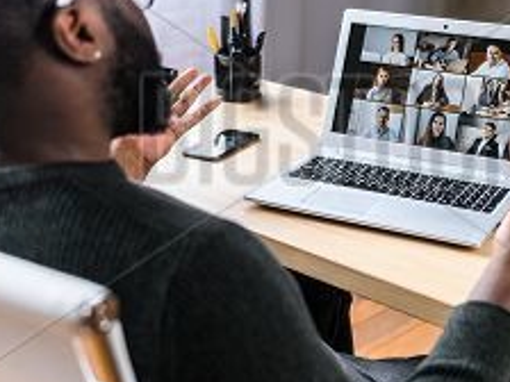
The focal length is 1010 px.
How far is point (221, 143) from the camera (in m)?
1.56
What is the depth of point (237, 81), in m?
1.77
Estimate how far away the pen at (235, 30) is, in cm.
177.8
